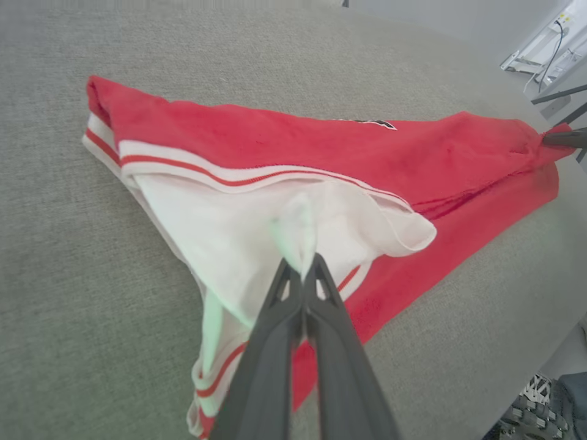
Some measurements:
Q1. How far away does point (94,64) sit from the point where this was shot, in m? Number only.
A1. 0.212

Q2. Which is at less depth: point (156,396) or point (110,179)?
A2. point (156,396)

Q3. Depth order question: does point (259,16) come after point (63,71) going away from the camera? Write 1 for yes and 0 for no.
A3. 1

Q4. Which of point (392,184) or point (63,286) is the shorter distance from the camera?
A4. point (63,286)

Q5. what is distance between point (392,184) and point (94,64)
(in m) Number only.
A5. 0.240

